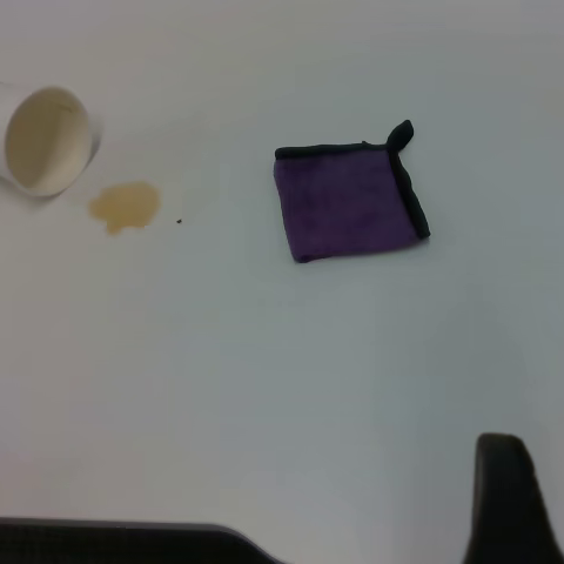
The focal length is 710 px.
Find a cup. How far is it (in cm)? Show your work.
Position in the image: (42, 123)
Opposite edges: (43, 87), (43, 195)
Span in the image = 195 - 87 = 108 px
Real span: about 8.7 cm
Depth = focal length * real span / span in the image = 710 * 8.7 / 108 = 57.2 cm
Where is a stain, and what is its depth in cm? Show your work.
Position in the image: (131, 205)
Opposite edges: (91, 215), (159, 198)
Span in the image = sqrt((159 - 91)^2 + (215 - 198)^2) = 70 px
Real span: about 5.5 cm
Depth = focal length * real span / span in the image = 710 * 5.5 / 70 = 55.8 cm
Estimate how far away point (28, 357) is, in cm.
52.0
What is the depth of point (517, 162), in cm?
62.1
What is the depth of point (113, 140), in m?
0.631
